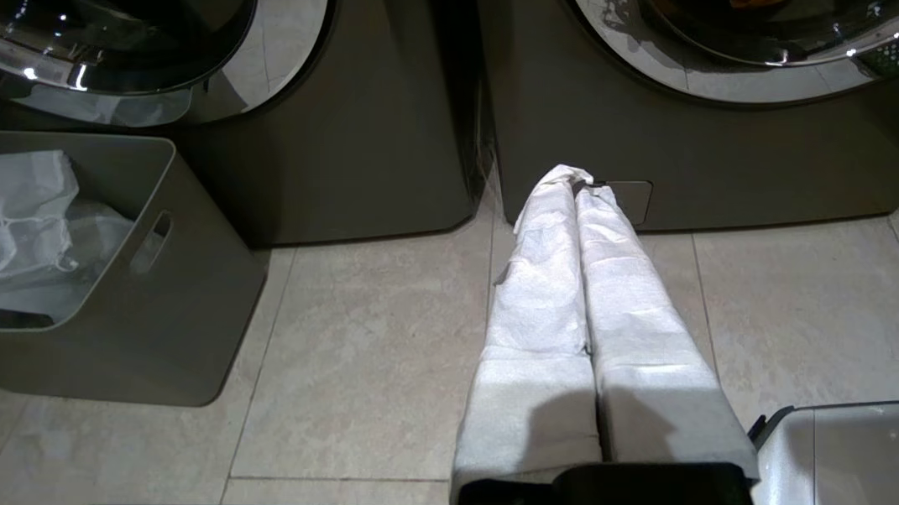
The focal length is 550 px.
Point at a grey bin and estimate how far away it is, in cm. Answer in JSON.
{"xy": [143, 347], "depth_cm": 64.8}
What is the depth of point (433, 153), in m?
0.796
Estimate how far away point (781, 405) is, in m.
0.761
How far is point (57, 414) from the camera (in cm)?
81.5
